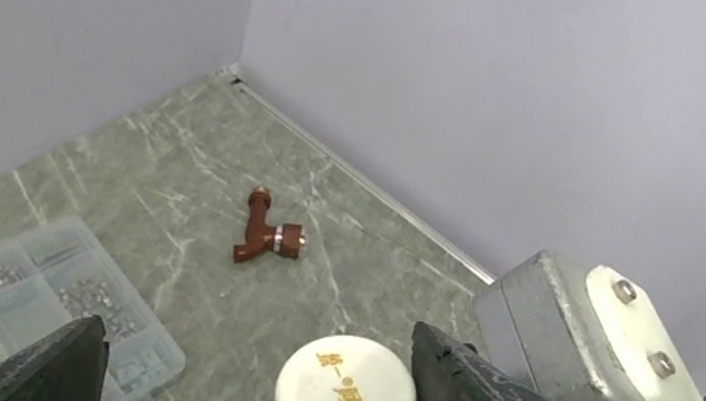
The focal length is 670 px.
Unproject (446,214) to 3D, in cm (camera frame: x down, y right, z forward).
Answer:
(2.0, 12.0, 90.4)

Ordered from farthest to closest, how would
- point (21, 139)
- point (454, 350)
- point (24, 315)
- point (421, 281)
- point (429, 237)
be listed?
point (429, 237)
point (421, 281)
point (21, 139)
point (24, 315)
point (454, 350)

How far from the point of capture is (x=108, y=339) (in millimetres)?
585

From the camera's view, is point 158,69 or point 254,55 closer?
point 158,69

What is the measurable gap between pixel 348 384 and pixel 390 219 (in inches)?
28.65

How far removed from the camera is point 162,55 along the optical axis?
0.83 metres

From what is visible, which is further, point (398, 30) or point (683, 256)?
point (398, 30)

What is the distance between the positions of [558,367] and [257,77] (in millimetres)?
883

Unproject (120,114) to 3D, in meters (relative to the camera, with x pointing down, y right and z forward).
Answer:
(-0.108, -0.293, 0.834)

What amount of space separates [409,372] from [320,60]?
79.7 cm

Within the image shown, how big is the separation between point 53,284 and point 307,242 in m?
0.30

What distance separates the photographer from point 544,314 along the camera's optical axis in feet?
0.50

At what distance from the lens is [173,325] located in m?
0.66

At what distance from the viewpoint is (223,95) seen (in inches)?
36.47

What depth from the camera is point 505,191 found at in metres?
0.84

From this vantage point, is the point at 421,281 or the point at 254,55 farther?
the point at 254,55

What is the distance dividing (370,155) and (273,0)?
0.24 m

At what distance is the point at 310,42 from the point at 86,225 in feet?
1.30

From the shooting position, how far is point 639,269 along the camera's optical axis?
78.7cm

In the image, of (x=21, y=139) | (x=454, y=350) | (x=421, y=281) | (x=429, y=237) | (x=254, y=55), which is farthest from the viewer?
(x=254, y=55)

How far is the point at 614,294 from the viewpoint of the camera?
0.16 metres

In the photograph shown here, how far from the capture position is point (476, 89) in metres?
0.80

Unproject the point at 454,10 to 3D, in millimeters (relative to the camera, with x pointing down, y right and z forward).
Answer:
(-207, 108, 772)
